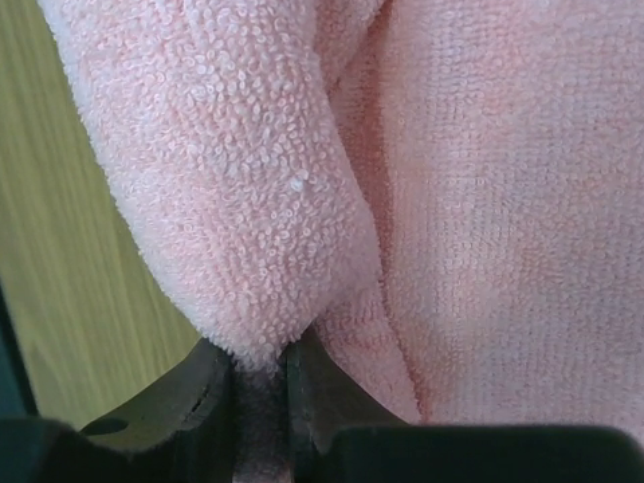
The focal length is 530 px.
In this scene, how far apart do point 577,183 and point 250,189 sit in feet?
0.25

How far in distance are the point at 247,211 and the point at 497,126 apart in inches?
2.47

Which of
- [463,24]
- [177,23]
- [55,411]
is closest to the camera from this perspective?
[177,23]

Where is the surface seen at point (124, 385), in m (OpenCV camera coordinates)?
(-0.090, 0.066, 0.233)

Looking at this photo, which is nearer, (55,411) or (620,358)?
(620,358)

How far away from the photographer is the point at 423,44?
0.13m

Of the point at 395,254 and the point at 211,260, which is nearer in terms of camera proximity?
the point at 211,260

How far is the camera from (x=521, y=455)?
0.03 m

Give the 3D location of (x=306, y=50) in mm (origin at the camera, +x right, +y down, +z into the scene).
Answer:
(-3, -40, 111)

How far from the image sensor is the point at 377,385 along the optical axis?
140 mm

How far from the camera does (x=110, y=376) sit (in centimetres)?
23.5

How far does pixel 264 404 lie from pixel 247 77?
0.07 metres

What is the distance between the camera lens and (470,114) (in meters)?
0.13

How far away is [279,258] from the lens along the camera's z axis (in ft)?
0.38

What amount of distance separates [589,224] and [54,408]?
10.33 inches

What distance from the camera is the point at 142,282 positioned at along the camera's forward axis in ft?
0.68

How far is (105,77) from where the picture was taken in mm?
107
